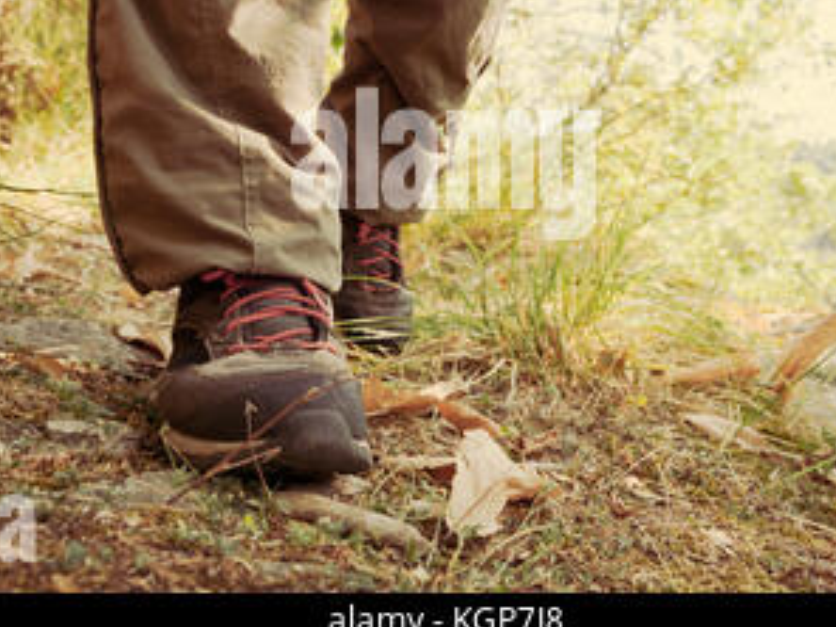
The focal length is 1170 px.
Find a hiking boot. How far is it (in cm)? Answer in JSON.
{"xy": [261, 379], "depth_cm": 67.6}
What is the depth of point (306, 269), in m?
0.73
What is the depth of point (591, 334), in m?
0.97
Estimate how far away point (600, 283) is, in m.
0.98
